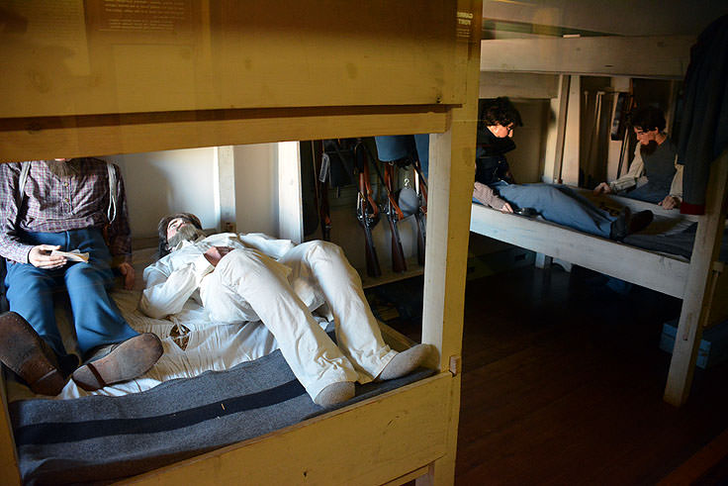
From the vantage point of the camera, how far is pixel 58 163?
1.31m

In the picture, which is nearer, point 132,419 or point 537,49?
point 132,419

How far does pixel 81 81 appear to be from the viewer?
739mm

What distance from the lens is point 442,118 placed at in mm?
1110

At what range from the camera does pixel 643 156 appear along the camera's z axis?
290 cm

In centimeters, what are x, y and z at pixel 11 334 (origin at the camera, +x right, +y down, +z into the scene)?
(-85, 22, 132)

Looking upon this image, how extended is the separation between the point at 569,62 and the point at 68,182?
2316mm

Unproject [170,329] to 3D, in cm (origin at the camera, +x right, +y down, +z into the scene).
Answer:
(-62, 28, 176)

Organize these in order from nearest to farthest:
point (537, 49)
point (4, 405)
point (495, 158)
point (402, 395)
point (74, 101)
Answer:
point (74, 101) → point (4, 405) → point (402, 395) → point (537, 49) → point (495, 158)

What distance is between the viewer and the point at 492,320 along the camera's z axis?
121 inches

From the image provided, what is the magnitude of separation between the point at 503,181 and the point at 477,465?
1795 millimetres

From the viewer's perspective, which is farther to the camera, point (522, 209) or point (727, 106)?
point (522, 209)

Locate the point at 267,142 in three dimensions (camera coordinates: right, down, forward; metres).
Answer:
(-0.17, -0.18, 0.95)

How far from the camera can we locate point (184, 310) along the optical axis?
6.10 feet

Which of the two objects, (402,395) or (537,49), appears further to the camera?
(537,49)

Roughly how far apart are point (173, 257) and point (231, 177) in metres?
0.46

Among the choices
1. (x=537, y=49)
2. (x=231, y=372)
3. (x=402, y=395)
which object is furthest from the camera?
(x=537, y=49)

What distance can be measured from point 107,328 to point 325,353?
0.66 metres

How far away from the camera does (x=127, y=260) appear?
164cm

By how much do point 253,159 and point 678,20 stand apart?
1894 mm

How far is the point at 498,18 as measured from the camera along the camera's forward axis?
2.02m

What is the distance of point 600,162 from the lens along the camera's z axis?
3281 mm

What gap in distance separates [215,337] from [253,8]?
3.87 ft
